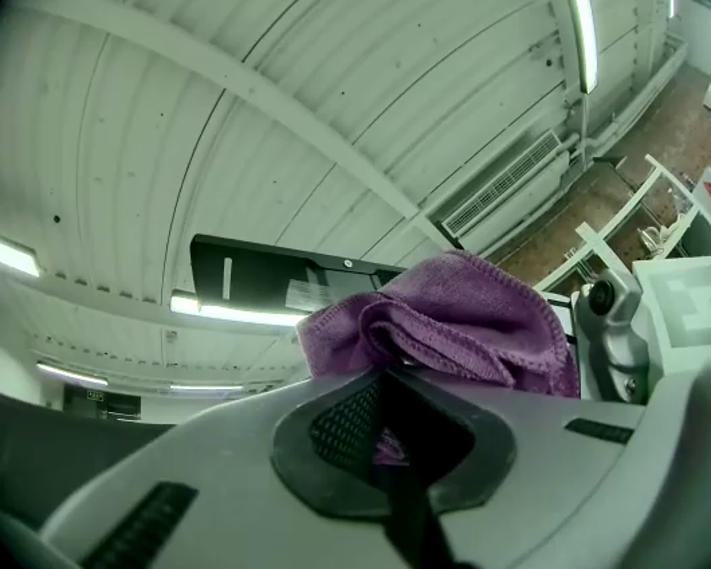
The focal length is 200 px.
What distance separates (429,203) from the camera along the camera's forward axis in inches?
52.54

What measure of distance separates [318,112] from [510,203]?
1.641 m

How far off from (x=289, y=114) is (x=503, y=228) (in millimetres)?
2027

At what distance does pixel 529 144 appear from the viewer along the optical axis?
1.060 m

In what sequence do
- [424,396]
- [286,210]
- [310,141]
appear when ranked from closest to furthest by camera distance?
[424,396], [310,141], [286,210]

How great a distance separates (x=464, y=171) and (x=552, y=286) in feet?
4.528

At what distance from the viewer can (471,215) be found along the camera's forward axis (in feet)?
4.776

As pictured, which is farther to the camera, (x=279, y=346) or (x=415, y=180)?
(x=279, y=346)

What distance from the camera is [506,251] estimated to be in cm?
180.3

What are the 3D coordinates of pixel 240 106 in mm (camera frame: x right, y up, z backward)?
(-577, 830, -710)

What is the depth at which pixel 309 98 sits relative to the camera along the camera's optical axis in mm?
771

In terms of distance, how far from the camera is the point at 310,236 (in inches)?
60.07

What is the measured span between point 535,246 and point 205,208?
2.824 metres

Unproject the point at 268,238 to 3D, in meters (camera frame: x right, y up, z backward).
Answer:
(-0.638, 0.331, -1.423)

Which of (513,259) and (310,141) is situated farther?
(513,259)

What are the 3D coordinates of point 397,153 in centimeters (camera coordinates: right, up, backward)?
(26.0, 85.0, -114.2)

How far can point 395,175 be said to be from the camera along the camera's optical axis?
127.6 centimetres

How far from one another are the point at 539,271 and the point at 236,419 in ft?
7.763

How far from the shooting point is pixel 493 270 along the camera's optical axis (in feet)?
0.256

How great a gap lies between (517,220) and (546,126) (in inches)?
38.52

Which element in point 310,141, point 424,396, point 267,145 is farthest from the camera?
point 267,145

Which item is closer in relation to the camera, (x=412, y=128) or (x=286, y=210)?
(x=412, y=128)

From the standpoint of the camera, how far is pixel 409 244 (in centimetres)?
196.5
